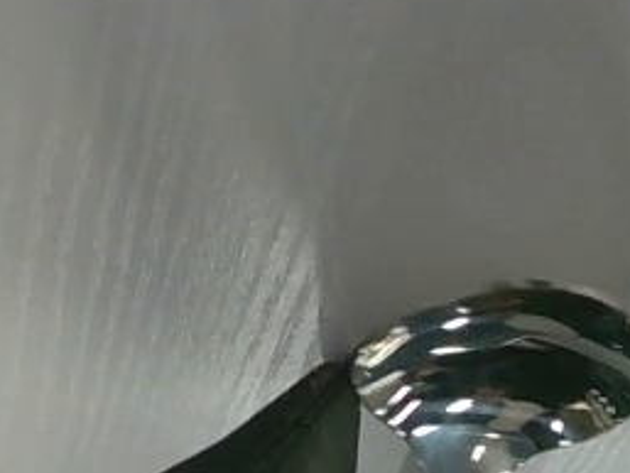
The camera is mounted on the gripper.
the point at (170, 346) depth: 15.0 cm
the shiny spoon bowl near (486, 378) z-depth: 13.5 cm
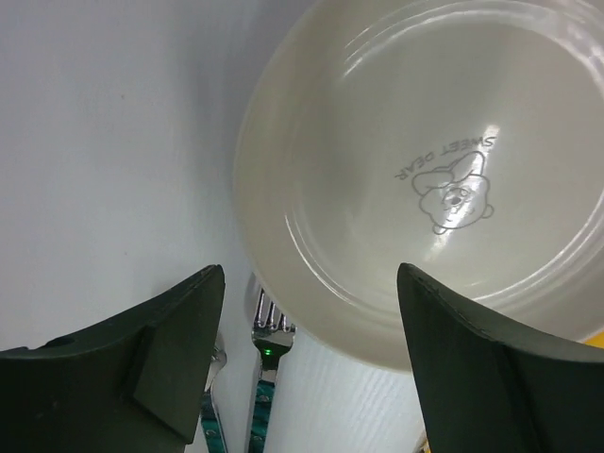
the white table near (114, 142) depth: 17.9 cm
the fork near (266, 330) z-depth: 21.0 cm
